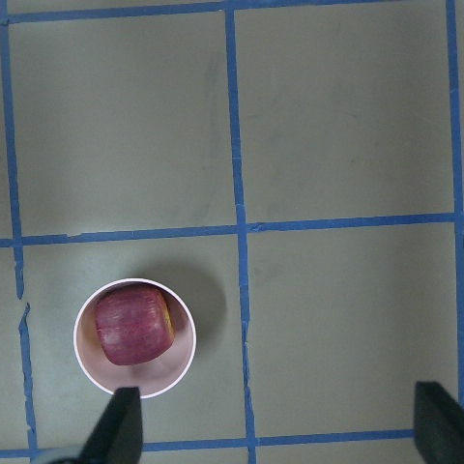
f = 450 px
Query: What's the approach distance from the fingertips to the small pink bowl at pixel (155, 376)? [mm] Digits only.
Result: 295
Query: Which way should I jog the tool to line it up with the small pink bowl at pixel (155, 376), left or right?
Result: left
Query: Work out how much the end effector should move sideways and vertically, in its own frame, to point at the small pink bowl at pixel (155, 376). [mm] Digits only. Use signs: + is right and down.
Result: -105, 123
